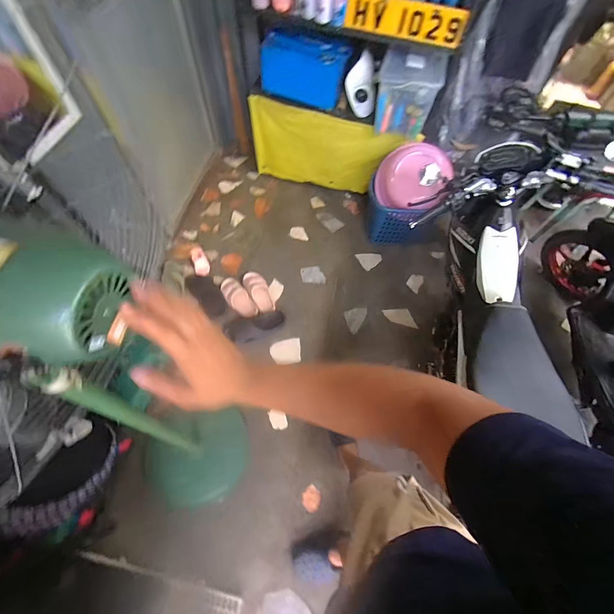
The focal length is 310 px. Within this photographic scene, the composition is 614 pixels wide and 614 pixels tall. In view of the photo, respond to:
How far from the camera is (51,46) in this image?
93.3 cm

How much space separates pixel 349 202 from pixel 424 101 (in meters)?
0.729

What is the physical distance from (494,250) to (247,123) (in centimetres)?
172.8

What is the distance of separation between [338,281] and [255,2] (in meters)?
1.324

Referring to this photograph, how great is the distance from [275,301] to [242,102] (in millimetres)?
1317

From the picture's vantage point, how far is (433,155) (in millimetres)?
1514

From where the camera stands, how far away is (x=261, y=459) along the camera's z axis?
1.273m

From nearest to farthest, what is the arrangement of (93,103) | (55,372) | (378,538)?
(55,372), (378,538), (93,103)

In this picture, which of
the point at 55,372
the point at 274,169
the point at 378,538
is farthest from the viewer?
the point at 274,169

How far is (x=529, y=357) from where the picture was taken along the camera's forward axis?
96.8 cm

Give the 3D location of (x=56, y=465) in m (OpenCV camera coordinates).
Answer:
(-0.647, 0.409, 0.801)

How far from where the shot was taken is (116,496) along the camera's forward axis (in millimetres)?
1188

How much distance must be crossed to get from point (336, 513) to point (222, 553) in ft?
1.506

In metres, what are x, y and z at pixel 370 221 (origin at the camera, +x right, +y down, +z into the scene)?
(0.377, -0.506, 1.835)

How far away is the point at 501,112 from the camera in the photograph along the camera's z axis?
1.606m

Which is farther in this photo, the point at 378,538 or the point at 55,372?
the point at 378,538

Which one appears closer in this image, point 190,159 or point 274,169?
point 190,159

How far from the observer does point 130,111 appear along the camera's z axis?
128.6 centimetres

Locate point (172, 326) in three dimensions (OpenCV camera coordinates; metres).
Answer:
(-0.156, 0.022, 0.360)

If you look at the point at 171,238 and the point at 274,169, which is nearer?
the point at 171,238

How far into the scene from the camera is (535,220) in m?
2.132

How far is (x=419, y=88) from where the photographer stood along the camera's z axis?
4.637 ft

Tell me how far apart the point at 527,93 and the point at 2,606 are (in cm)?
265.4
